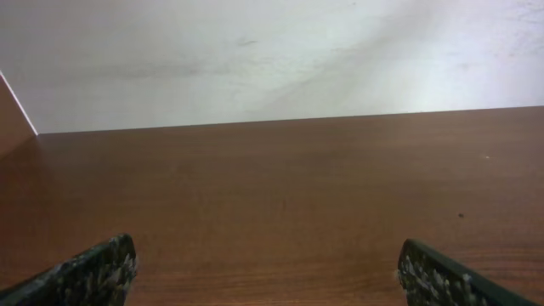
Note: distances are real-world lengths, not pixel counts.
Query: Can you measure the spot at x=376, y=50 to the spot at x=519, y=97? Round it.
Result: About 35 cm
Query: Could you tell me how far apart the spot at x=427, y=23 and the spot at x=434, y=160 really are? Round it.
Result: About 28 cm
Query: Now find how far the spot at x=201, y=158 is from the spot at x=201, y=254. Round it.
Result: About 22 cm
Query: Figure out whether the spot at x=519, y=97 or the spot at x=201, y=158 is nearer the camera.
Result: The spot at x=201, y=158
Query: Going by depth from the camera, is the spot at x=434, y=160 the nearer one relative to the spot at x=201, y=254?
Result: No
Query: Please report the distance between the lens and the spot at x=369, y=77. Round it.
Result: About 58 cm
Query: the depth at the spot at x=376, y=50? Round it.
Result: About 55 cm
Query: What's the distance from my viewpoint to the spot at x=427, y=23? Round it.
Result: About 53 cm
